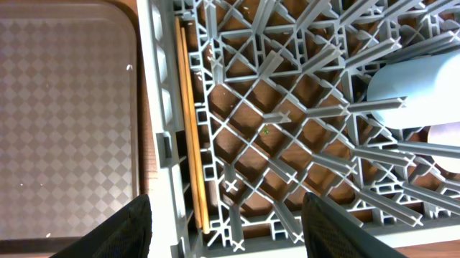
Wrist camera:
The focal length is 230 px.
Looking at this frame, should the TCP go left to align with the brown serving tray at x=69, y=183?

Yes

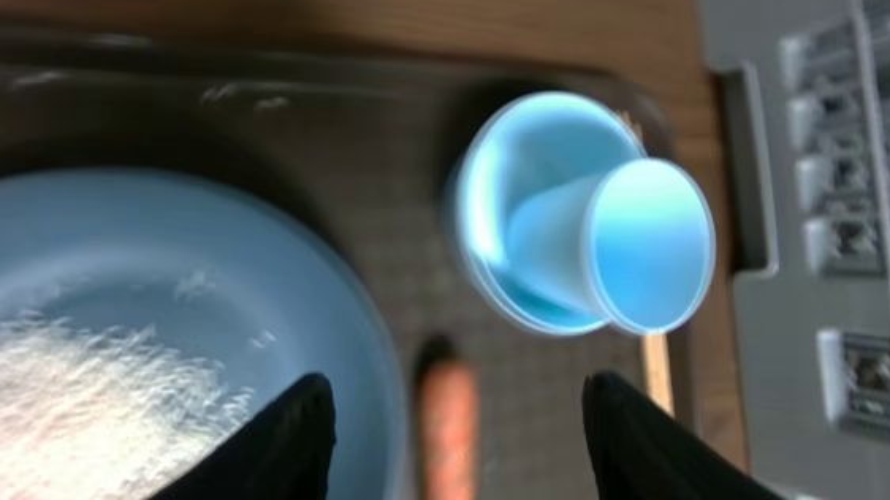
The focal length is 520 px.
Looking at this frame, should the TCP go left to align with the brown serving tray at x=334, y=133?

Yes

